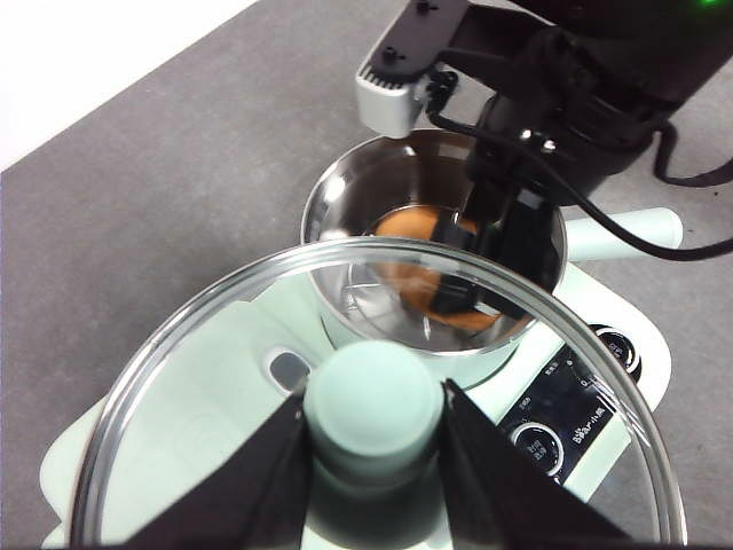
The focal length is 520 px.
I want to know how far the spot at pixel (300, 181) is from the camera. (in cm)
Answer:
50.1 cm
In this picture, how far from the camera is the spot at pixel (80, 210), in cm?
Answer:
49.1 cm
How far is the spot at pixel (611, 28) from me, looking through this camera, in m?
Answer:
0.190 m
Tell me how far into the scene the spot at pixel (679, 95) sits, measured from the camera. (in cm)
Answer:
20.7 cm
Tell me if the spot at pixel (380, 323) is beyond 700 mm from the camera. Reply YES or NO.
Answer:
NO
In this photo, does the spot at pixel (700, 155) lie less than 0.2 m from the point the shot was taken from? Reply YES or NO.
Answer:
NO
